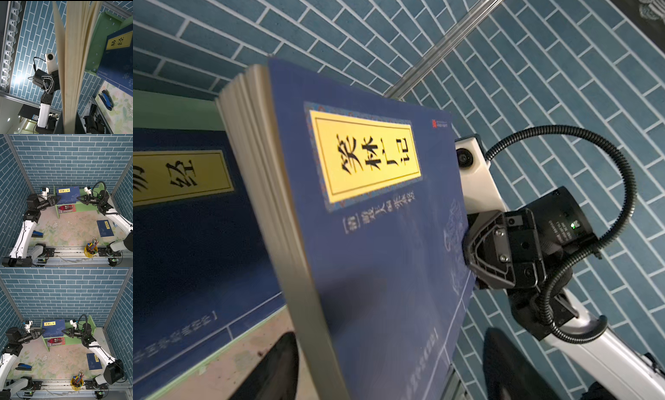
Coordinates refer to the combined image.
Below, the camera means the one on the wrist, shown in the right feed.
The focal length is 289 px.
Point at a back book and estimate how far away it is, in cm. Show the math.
Pixel: (158, 226)
Edge pixels: (144, 127), (183, 372)
Size in the image = √((183 - 144)² + (372 - 127)²) = 248 px
Actual size ≈ 13.0 cm
Distance = focal length × actual size / size in the image = 289 × 13.0 / 248 = 15.1 cm
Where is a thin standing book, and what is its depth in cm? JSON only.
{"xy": [380, 250], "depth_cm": 11.6}
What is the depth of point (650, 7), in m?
0.640
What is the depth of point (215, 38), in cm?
49.2
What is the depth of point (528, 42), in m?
0.757
